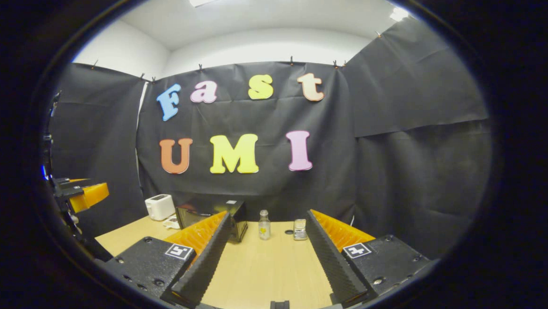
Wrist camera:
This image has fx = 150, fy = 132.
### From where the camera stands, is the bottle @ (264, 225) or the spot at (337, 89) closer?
The bottle @ (264, 225)

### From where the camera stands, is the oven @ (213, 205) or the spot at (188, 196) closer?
The oven @ (213, 205)

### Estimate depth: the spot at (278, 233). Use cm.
Around 73.6cm

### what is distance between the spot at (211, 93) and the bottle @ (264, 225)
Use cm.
Around 113.4cm

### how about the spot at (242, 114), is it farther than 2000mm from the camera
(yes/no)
No

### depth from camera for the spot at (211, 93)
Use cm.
Around 105.8cm

